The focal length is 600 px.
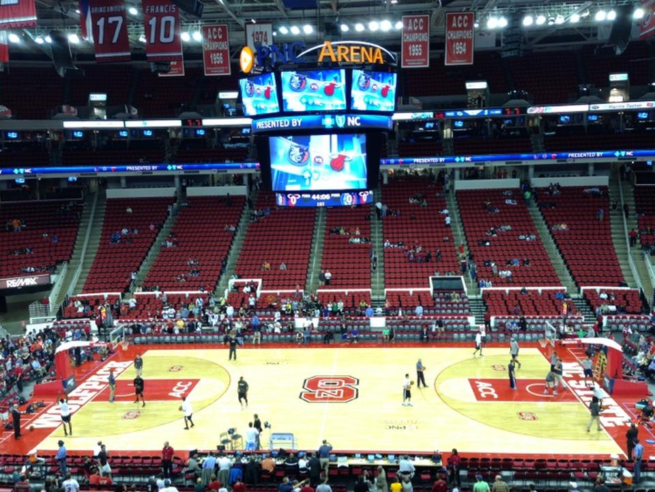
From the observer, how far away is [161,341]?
102ft

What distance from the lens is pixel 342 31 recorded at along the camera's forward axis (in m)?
38.8

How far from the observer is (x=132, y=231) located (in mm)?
41375

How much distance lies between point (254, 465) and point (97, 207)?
110ft

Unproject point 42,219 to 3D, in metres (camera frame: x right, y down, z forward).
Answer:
(-19.93, -1.89, 42.00)

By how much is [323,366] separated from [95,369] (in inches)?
404

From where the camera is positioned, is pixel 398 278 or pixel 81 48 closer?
pixel 398 278

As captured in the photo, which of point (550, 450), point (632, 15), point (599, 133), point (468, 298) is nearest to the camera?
point (550, 450)

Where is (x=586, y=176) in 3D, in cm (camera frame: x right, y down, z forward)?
(1838, -492, 4262)

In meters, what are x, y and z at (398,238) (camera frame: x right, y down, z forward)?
(4.63, -0.51, 39.00)

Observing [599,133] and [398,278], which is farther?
[599,133]

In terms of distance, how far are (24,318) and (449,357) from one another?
25.4 metres

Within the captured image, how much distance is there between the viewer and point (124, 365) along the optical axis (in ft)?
90.6

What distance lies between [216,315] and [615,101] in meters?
30.2

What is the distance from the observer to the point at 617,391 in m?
22.2

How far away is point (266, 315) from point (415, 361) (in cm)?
945

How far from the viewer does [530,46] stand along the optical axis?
44125 mm

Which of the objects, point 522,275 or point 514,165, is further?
point 514,165

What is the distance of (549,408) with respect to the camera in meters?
20.9

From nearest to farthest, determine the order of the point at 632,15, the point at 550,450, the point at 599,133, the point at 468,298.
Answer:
1. the point at 550,450
2. the point at 632,15
3. the point at 468,298
4. the point at 599,133

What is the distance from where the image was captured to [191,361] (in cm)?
2786

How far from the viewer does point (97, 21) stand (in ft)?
73.6

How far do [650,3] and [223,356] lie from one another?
23434mm
